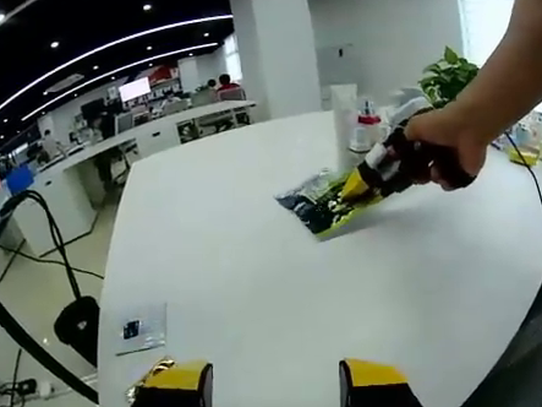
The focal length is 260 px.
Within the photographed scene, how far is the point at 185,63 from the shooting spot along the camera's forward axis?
5424 mm

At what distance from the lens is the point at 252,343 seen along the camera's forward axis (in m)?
0.210

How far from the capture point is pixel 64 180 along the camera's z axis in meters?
1.905

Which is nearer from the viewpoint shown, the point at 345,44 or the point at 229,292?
the point at 229,292

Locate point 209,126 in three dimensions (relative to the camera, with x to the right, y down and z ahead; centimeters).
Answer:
(-95.1, -122.8, 389.8)

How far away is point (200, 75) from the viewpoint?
5.665 m

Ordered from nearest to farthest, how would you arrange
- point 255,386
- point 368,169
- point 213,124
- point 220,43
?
point 255,386
point 368,169
point 213,124
point 220,43

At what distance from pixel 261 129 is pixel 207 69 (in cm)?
573.8

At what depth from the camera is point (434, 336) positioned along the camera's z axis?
180 mm

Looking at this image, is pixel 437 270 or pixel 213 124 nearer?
pixel 437 270

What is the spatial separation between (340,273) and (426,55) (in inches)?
112.09

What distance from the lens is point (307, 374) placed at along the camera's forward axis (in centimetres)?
17.6

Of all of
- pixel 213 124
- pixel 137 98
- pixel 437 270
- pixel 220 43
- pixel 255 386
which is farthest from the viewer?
pixel 220 43

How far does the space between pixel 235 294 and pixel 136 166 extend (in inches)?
33.21

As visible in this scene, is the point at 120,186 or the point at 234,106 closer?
the point at 234,106

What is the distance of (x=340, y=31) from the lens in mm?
2829

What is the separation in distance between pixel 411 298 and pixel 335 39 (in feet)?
12.109

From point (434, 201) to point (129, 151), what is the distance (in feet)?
13.204

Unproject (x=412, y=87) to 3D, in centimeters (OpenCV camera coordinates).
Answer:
(19.9, -17.4, 30.5)

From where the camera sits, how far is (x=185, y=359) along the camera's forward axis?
0.655 feet

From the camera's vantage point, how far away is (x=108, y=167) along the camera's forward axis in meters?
3.303

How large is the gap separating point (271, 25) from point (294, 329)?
9.841 feet

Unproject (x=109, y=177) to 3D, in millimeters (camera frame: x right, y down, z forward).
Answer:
(-2400, -484, 3332)
